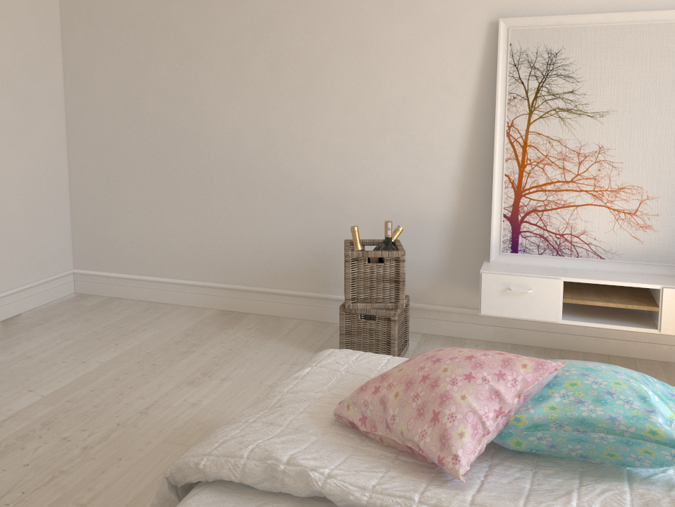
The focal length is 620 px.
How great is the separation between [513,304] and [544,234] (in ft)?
1.22

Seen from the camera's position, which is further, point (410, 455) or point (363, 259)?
point (363, 259)

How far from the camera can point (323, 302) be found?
139 inches

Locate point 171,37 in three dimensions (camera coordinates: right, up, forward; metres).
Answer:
(-0.97, 1.25, 3.49)

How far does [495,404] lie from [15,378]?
2358 millimetres

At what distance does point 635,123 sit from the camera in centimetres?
275

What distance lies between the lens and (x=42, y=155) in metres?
3.70

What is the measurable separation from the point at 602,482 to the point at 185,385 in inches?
77.0

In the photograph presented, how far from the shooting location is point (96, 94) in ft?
12.2

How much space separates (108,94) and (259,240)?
4.28ft

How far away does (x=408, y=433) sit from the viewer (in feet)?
3.97

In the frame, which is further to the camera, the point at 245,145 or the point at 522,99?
the point at 245,145

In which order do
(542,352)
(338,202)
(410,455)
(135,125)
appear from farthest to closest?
(135,125) → (338,202) → (542,352) → (410,455)

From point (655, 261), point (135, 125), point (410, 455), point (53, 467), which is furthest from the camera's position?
point (135, 125)

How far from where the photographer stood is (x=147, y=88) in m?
3.61

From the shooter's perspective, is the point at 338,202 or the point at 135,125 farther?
the point at 135,125

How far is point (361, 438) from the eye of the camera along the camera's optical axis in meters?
1.31

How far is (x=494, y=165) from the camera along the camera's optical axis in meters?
2.96

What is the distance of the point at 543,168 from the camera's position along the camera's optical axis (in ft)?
9.51

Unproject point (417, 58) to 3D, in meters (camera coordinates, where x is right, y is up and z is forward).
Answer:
(0.40, 0.98, 3.07)

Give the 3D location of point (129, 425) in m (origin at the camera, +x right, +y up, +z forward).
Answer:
(-0.78, -0.64, 2.41)

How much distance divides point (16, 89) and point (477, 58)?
2.57m

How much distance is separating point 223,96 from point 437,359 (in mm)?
2563
